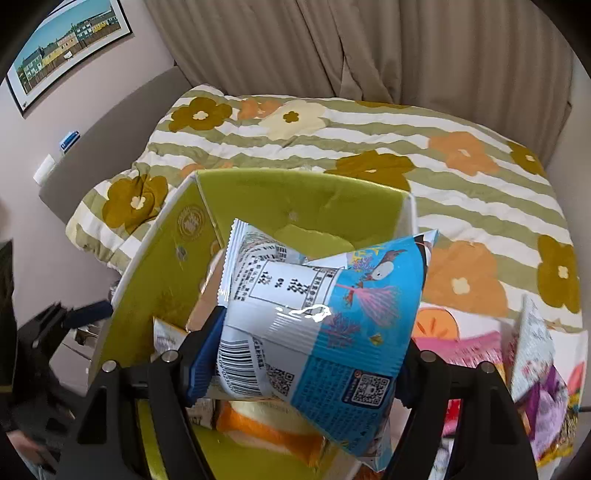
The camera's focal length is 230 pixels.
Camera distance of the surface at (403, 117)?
72.5 centimeters
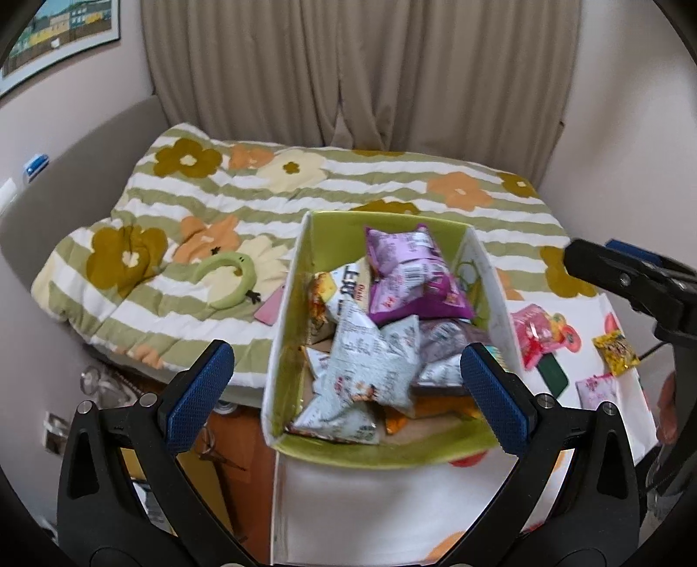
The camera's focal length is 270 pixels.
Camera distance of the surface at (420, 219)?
40.4 centimeters
